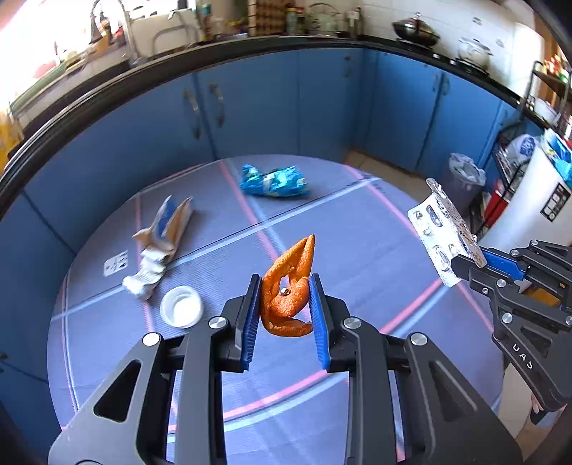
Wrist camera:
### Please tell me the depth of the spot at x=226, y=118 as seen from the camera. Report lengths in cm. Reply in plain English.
Roughly 45.1 cm.

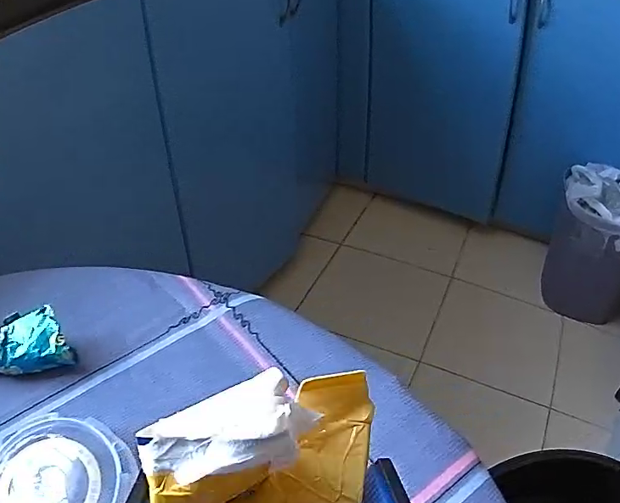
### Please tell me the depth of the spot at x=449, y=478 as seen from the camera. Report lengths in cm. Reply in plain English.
Roughly 22.8 cm.

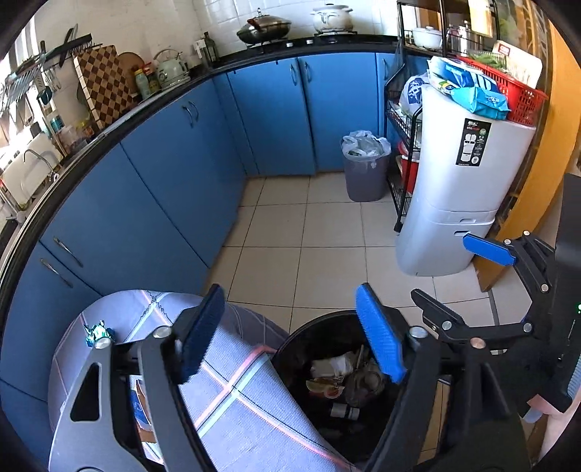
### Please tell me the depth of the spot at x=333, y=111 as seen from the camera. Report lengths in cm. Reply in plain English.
Roughly 102.9 cm.

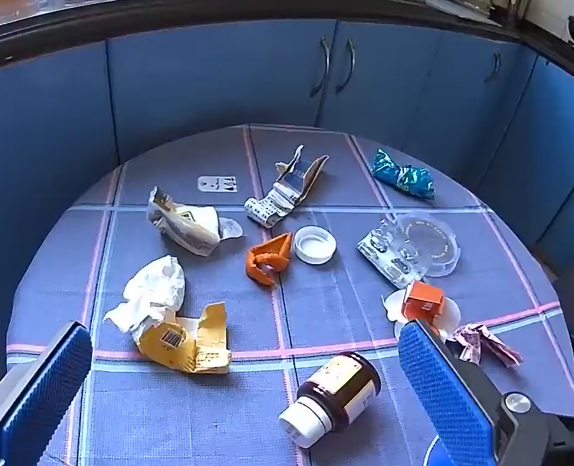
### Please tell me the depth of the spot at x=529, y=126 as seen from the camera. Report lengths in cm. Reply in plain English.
Roughly 123.6 cm.

